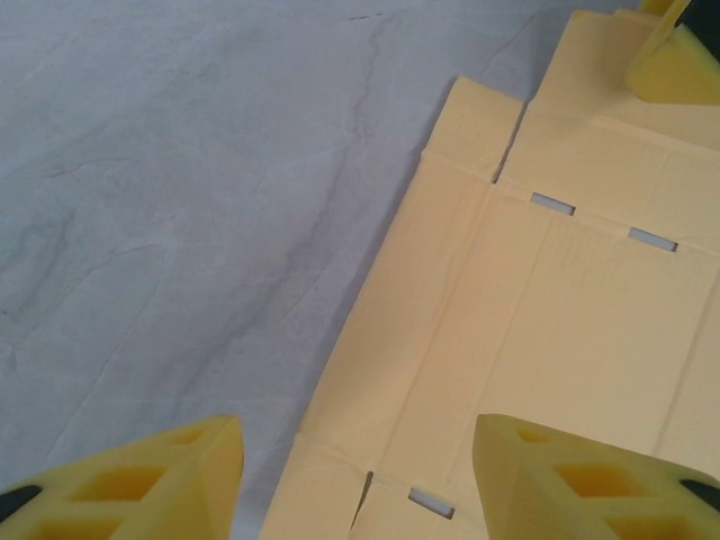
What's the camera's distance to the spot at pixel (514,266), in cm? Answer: About 20.1 centimetres.
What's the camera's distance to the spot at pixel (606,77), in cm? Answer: About 20.9 centimetres.
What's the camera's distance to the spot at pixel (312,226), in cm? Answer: About 21.9 centimetres.
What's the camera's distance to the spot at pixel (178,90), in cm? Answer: About 24.4 centimetres.
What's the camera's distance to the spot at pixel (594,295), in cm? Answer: About 19.4 centimetres.
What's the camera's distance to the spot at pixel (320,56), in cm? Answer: About 23.5 centimetres.
